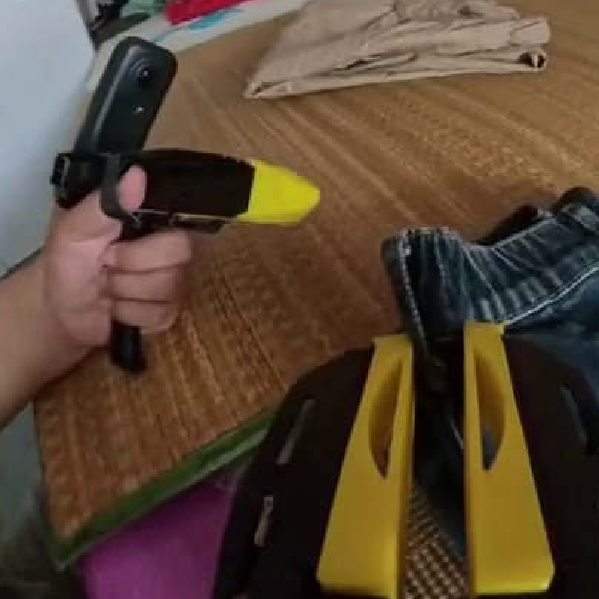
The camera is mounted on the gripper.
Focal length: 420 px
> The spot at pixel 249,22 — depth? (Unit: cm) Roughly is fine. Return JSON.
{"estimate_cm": 99}
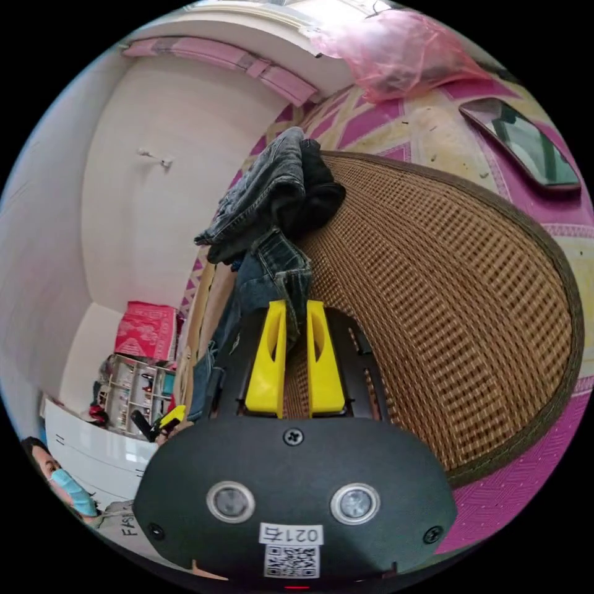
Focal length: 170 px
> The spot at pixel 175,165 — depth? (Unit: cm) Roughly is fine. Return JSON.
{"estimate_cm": 112}
